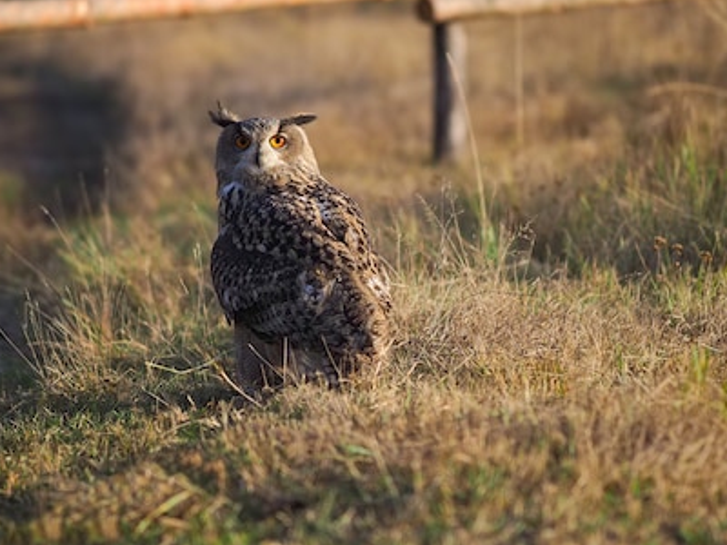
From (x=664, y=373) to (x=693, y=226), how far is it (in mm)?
3987

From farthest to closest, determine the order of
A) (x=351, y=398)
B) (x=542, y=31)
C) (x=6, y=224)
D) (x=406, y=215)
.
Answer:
(x=542, y=31)
(x=6, y=224)
(x=406, y=215)
(x=351, y=398)

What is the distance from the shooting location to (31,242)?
16.8 metres

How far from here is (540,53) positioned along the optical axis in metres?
30.3

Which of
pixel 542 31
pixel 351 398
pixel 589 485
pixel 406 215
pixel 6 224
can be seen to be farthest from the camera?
pixel 542 31

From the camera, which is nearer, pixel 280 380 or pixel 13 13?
pixel 280 380

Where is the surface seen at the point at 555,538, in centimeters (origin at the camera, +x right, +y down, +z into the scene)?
(51, 70, 672)

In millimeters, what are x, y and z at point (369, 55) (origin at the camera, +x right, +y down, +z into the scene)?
(87, -2955, 34570)

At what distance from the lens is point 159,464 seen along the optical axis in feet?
27.0

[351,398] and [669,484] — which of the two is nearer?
[669,484]

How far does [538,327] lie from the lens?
10.1 metres

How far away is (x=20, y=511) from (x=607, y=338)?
281 centimetres

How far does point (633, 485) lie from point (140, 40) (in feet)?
105

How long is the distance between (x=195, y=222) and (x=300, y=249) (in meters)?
6.35

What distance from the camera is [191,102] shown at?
2815cm

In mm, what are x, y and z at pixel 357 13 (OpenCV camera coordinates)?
(-123, -5003, 49060)

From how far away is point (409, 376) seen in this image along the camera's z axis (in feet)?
31.5

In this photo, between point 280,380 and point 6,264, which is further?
point 6,264

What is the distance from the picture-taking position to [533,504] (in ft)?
23.3

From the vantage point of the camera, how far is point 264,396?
31.4 ft

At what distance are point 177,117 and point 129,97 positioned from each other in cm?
397

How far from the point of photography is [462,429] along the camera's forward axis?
310 inches

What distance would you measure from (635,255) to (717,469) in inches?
206
